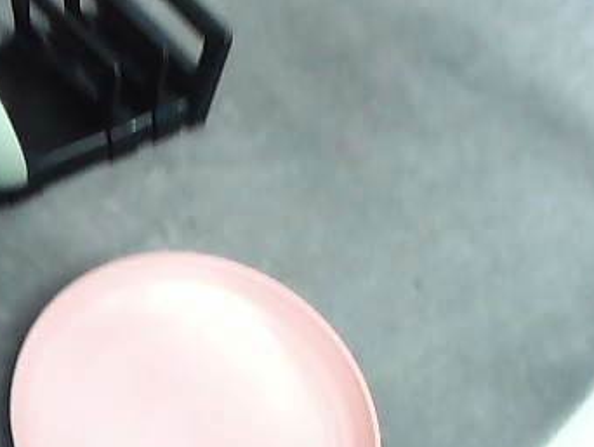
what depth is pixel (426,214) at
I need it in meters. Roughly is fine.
approximately 0.62 meters
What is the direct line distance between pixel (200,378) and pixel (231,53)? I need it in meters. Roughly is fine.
approximately 0.32 meters
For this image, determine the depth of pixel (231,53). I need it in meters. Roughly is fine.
approximately 0.67 meters
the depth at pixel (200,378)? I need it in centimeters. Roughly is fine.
approximately 45 centimeters
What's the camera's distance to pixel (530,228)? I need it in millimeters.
approximately 652 millimeters
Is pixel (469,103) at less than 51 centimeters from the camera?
no
